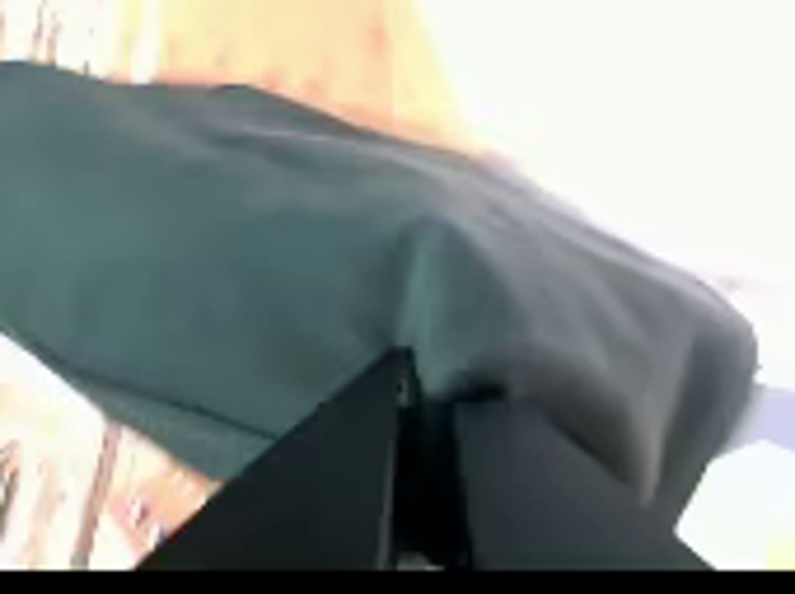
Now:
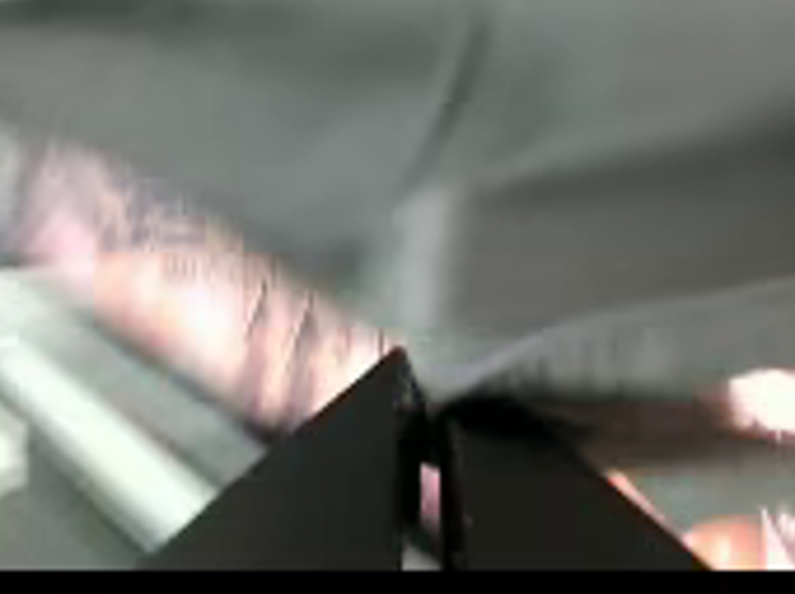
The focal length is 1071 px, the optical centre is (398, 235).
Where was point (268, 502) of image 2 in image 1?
on the gripper
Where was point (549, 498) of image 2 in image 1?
on the gripper
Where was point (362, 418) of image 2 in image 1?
on the gripper
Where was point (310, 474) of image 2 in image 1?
on the gripper
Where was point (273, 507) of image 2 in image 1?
on the gripper
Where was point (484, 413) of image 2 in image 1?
on the gripper
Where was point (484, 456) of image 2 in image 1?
on the gripper
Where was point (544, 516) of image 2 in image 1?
on the gripper
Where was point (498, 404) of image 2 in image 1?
on the gripper
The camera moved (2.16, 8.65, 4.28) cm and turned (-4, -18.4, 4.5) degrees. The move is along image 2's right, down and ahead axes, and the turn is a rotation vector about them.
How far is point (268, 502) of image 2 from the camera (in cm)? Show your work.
In image 1: it moves with the camera, so can't triangulate
Depth by eye ≈ 11.1 cm
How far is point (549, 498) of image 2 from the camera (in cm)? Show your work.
In image 1: it moves with the camera, so can't triangulate
Depth by eye ≈ 11.3 cm
